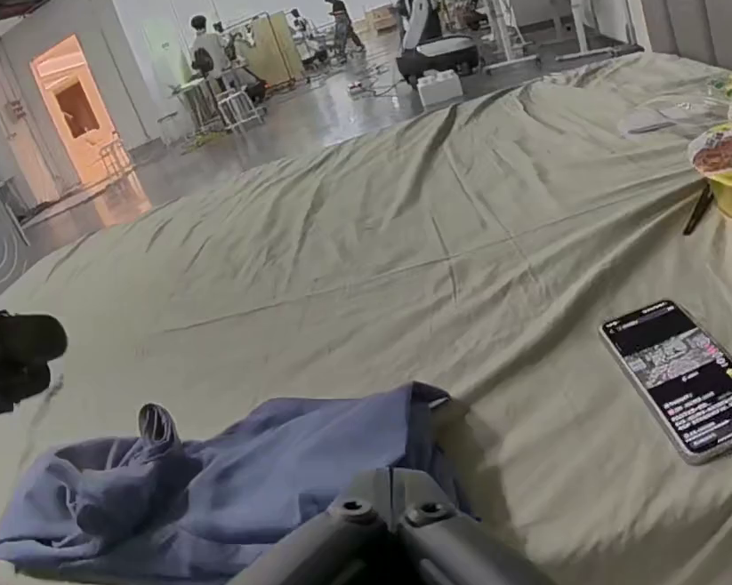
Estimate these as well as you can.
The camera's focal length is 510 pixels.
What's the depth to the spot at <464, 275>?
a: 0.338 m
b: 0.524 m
b

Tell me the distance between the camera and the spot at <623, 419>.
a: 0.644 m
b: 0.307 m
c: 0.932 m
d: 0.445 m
b

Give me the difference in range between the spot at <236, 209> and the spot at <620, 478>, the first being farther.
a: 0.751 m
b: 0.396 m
a

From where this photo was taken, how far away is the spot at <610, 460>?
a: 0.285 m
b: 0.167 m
a

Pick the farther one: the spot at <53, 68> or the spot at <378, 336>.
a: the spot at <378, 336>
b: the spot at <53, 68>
b

